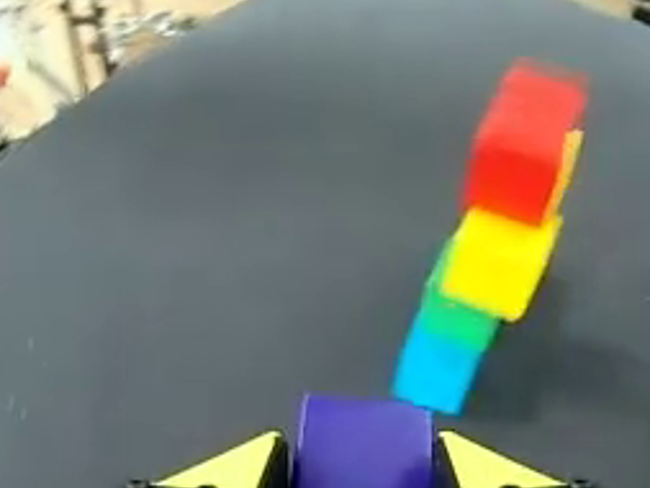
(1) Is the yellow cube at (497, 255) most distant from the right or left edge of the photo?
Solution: left
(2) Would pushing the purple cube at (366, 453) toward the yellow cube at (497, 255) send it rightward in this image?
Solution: yes
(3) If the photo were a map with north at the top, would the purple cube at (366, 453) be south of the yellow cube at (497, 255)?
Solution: yes
